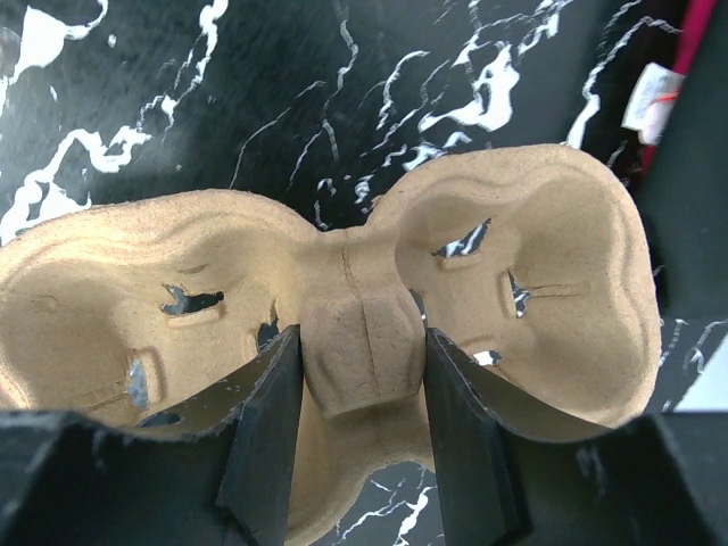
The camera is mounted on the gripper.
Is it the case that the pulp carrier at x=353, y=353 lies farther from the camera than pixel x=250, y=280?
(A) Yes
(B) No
B
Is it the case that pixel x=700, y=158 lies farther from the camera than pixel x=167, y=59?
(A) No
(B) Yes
B
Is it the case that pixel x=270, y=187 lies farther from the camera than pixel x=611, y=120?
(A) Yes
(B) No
B
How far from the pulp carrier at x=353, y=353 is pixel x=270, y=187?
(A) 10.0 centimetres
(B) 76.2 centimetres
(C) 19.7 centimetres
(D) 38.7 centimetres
A
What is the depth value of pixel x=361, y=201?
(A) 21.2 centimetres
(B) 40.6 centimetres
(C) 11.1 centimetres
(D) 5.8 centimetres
A
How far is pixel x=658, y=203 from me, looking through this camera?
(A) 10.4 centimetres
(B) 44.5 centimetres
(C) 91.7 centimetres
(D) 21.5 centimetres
D
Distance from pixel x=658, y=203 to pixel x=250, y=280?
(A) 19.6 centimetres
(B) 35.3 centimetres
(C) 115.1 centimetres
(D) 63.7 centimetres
A
